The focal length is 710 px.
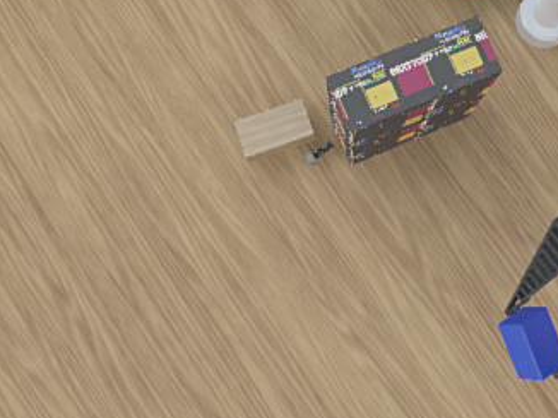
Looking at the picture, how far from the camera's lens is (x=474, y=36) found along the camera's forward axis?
0.677 m

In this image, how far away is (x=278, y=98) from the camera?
2.989 ft

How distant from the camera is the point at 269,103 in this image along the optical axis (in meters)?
0.912

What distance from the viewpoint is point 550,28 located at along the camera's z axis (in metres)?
0.848

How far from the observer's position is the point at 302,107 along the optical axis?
0.867m

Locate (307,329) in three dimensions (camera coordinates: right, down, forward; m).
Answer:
(0.036, 0.147, 0.882)

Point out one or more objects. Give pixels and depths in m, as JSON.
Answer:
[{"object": "box", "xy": [411, 89], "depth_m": 0.679}, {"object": "block", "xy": [274, 131], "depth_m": 0.868}]

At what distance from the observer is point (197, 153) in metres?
0.916

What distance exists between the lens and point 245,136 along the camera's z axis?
34.29 inches

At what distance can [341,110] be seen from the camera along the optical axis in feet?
2.244

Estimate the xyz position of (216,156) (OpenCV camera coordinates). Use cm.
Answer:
(-7.7, -6.7, 91.3)
